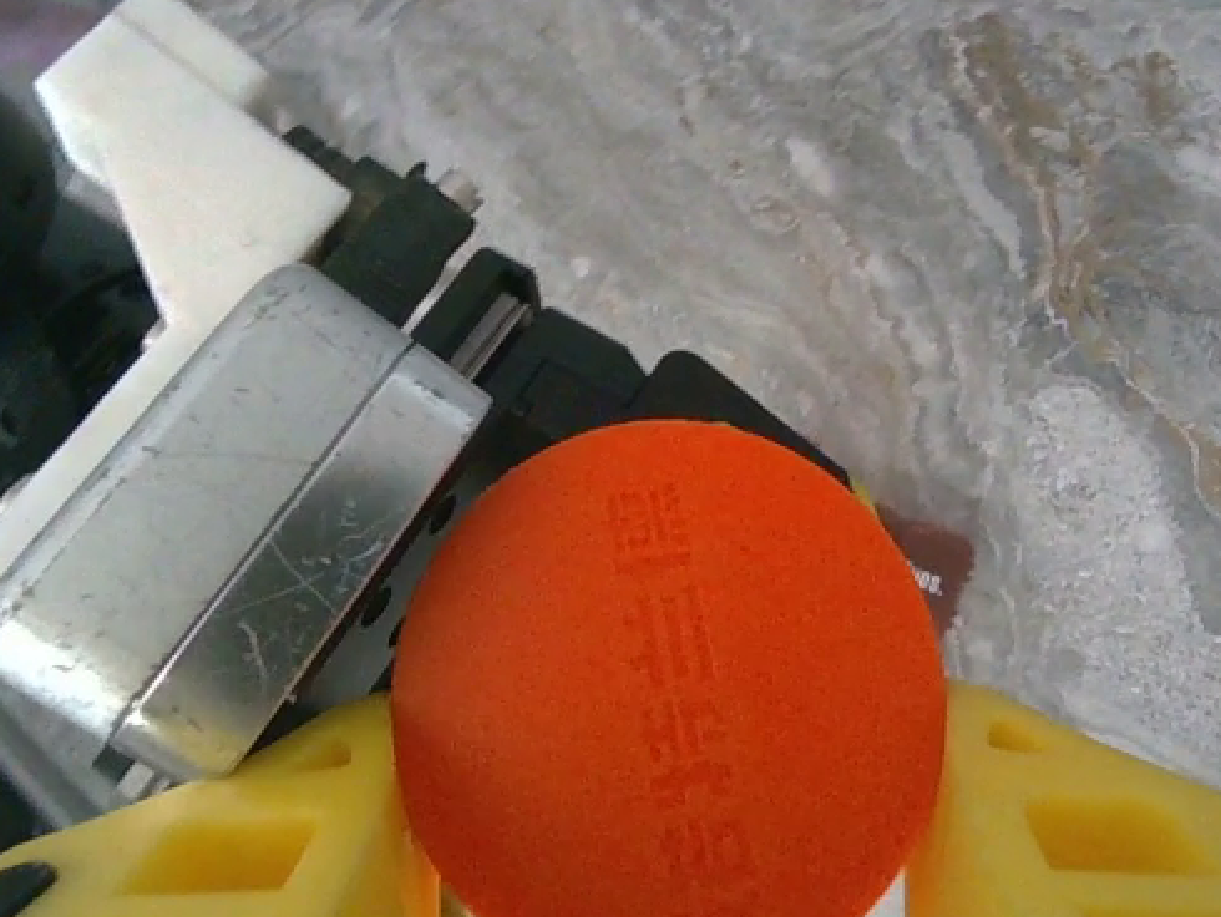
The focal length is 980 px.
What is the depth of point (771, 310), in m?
0.417
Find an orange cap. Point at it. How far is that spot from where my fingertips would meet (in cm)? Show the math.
Where the fingertips would meet: at (664, 755), depth ≈ 9.3 cm
Orange cap: at (669, 703), depth ≈ 7.7 cm
Forward = object depth - fingertip depth = 7.7 - 9.3 = -1.6 cm
Right of the fingertips ≈ 0.0 cm
Down from the fingertips ≈ -1.0 cm
Distance = √(forward² + right² + down²) = √((-1.6)² + 0.0² + (-1.0)²) = 1.9 cm
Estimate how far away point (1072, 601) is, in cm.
35.3
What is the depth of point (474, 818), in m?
0.075
